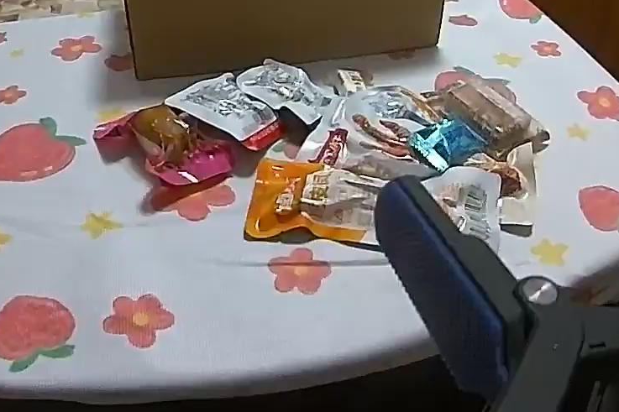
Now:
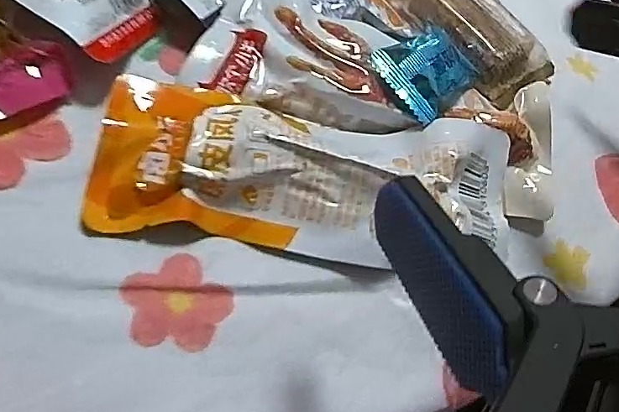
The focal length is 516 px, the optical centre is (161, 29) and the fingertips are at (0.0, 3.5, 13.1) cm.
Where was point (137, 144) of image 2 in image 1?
[274, 192]
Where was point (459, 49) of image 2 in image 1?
[472, 128]
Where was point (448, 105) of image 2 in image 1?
[458, 160]
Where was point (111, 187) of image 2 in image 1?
[261, 214]
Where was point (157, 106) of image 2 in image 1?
[285, 173]
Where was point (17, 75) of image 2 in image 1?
[202, 159]
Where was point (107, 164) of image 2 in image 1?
[258, 203]
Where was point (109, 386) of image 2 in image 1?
[262, 312]
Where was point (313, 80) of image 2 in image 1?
[375, 154]
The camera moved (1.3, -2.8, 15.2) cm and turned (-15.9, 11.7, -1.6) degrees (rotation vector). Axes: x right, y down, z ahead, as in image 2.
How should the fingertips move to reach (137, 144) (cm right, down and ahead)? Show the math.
Same point in image 1: (274, 192)
Lens distortion: too large to triangulate
Depth by eye ~ 18.0 cm
Right of the camera = (x - centre x) * depth / focal length = (137 - 161) * 18.0 / 516 = -0.8 cm
Down from the camera = (y - centre y) * depth / focal length = (144 - 29) * 18.0 / 516 = 4.0 cm
Offset = (right, down, depth) - fingertips = (-0.8, 4.0, 18.0) - (0.0, 3.5, 13.1) = (-0.8, 0.5, 4.9) cm
Between the fingers? no
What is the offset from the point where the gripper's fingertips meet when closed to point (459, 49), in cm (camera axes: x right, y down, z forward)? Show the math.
Same point in image 1: (472, 128)
Lens distortion: too large to triangulate
Depth by eye ~ 22.9 cm
Right of the camera ~ 15.0 cm
Down from the camera ~ 1.0 cm
Offset = (right, down, depth) - fingertips = (15.0, 1.0, 22.9) - (0.0, 3.5, 13.1) = (15.0, -2.5, 9.8) cm
Between the fingers? no
